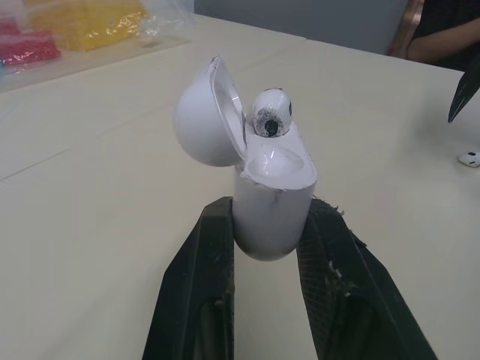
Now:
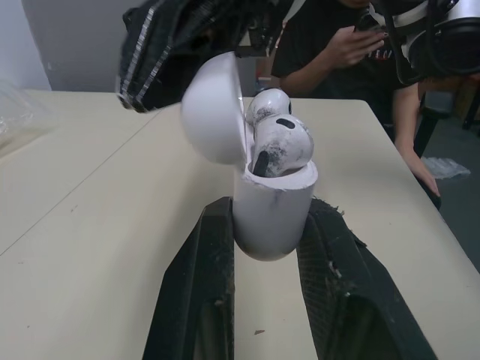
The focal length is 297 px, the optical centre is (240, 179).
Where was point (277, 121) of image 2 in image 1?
moved
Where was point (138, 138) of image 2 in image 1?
[263, 63]
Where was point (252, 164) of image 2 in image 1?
moved
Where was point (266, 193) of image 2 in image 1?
moved
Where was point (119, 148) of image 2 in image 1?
[245, 67]
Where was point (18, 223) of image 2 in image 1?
[158, 98]
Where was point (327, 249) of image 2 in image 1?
on the gripper
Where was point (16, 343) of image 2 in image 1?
[150, 168]
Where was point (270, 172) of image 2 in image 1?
moved
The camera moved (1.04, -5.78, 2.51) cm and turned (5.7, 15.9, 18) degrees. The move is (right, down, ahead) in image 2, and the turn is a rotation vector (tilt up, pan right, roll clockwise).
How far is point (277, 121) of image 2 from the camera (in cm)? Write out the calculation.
Same point in image 1: it moved, so can't triangulate
Estimated depth: about 7.5 cm
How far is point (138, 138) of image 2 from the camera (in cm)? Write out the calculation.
Same point in image 1: (263, 63)
Lens distortion: small
With the camera's turn undone = (263, 63) rotated by (-5.7, -15.9, -18) degrees = (149, 104)
Parallax in y = 104 - 138 = -34 px
Pixels from centre = 104 - 179 = -75 px
Depth = (focal length * move down - pixels from centre * move ahead) / parallax = (297 * (-5.78) - (-75) * 2.51) / (-34) = (-1716.66 - (-188.25)) / (-34) = -1528.41 / (-34) = 45.0 cm
